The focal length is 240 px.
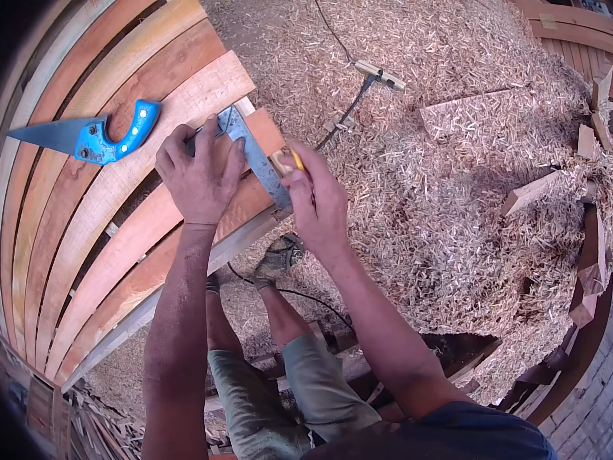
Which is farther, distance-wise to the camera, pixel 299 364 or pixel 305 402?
pixel 299 364

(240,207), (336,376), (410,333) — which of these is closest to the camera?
(410,333)

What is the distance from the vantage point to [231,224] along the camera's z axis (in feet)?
1.41

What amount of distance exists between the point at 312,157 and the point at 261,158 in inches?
4.12

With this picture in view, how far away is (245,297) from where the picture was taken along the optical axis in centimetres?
98.4

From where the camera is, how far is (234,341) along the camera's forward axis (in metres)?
0.65

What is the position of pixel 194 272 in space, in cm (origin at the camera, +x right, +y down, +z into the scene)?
(-15.1, 5.5, 28.5)

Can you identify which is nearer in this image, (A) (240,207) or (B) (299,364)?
(A) (240,207)

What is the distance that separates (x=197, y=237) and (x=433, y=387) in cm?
39.2

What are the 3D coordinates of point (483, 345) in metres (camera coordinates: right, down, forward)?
(0.557, 0.373, 0.526)

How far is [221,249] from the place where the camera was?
428 millimetres

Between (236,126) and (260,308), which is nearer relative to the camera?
(236,126)

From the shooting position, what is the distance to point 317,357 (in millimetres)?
530

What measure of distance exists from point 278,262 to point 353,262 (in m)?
0.53

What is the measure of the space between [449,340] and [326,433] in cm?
57.3

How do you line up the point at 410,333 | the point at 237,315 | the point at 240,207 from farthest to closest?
the point at 237,315
the point at 240,207
the point at 410,333

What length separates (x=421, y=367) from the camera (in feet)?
0.91

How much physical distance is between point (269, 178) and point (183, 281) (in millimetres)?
203

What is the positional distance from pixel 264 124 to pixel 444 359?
0.83m

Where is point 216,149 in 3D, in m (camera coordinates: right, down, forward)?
(-0.134, -0.118, 0.314)

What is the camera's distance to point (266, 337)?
3.348 ft

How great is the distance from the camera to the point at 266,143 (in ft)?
1.11

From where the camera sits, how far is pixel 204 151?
0.27 metres
